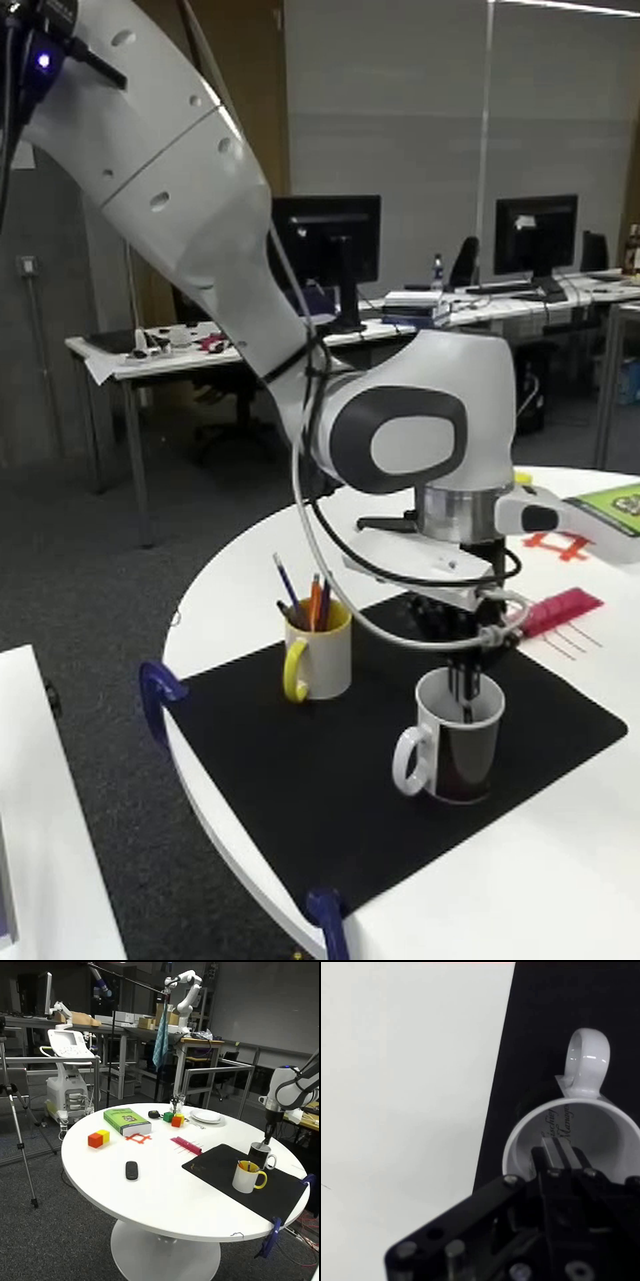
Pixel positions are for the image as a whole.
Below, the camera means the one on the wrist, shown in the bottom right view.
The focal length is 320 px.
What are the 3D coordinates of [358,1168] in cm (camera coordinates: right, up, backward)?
(-12.8, -5.0, -35.0)

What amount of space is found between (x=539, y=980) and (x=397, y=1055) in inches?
5.58

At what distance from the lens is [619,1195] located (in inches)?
4.32

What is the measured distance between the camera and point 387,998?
287mm

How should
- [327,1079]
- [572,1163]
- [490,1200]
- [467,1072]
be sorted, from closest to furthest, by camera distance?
[490,1200]
[572,1163]
[467,1072]
[327,1079]

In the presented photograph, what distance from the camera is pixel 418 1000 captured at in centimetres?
28.3

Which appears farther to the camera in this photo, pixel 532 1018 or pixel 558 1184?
pixel 532 1018

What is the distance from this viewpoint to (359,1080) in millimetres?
317

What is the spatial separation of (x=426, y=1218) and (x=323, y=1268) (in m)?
0.16

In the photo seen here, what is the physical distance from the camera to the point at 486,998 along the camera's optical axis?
27.3cm

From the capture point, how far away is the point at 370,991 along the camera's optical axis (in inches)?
11.32

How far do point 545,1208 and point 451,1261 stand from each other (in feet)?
0.11

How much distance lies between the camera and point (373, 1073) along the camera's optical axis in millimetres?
312

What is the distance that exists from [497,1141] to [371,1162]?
13.6 cm

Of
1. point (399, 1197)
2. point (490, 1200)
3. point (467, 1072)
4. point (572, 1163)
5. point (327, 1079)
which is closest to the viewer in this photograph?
point (490, 1200)

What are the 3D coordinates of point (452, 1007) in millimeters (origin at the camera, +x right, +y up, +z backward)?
(-23, 98, -280)

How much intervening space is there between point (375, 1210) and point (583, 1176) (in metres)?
0.29

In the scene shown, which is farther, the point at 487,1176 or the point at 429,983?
the point at 487,1176

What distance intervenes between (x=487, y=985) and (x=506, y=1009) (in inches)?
0.97

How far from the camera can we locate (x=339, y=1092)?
32.5 centimetres

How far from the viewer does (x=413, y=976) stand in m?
0.28

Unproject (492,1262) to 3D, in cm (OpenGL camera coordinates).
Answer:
(0.4, -4.8, -11.0)

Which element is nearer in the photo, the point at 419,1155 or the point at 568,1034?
the point at 568,1034
